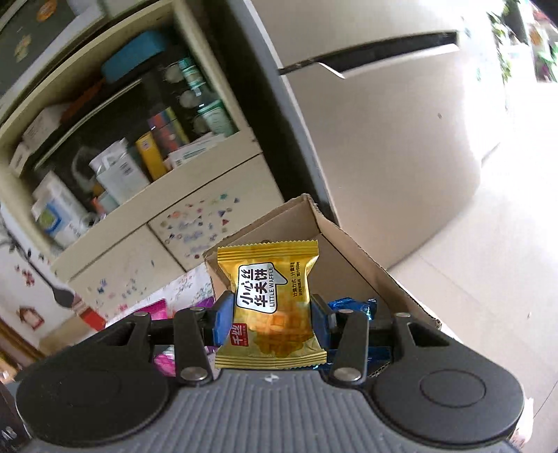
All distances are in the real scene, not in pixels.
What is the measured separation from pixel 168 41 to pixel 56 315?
1.340 meters

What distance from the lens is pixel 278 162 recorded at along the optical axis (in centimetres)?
59.8

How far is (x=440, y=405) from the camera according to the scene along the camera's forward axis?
3.9 centimetres

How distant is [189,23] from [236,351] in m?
0.518

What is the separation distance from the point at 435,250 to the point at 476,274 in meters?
0.147

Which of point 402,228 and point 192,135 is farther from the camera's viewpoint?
point 402,228

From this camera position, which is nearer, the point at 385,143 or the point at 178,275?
the point at 385,143

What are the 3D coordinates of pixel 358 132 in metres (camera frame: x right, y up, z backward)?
(0.158, 0.191, -0.422)

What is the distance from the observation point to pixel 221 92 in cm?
42.5

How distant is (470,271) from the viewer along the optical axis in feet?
1.744

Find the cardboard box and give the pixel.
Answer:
(352, 257)

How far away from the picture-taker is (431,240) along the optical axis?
2.147 feet

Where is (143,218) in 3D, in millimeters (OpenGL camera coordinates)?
(-250, 38, -466)

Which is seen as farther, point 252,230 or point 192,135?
point 192,135

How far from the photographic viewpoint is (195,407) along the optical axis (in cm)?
4.5

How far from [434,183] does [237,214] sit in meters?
0.492

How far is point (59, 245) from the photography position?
45.2 centimetres

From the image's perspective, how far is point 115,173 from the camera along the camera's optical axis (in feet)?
1.333
